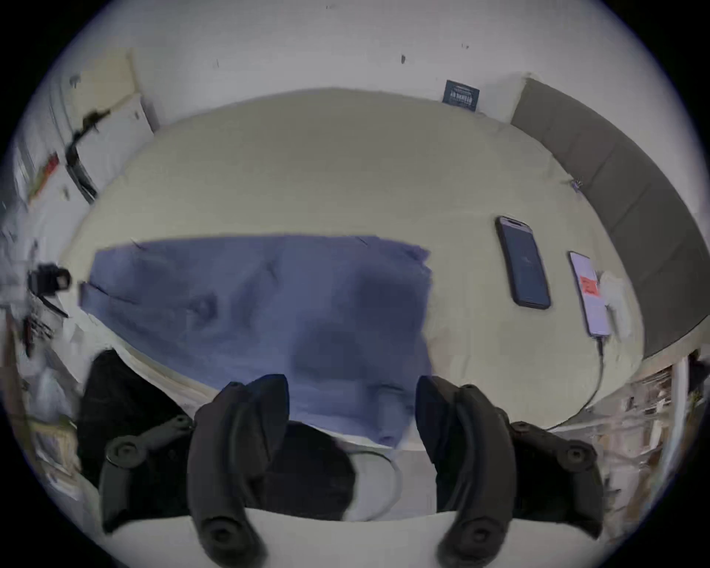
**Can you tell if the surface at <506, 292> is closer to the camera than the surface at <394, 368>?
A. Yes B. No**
B.

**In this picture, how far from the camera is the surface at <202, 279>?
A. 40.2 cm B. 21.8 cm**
B.

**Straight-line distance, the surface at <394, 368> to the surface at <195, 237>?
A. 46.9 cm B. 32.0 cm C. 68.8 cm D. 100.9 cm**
B.

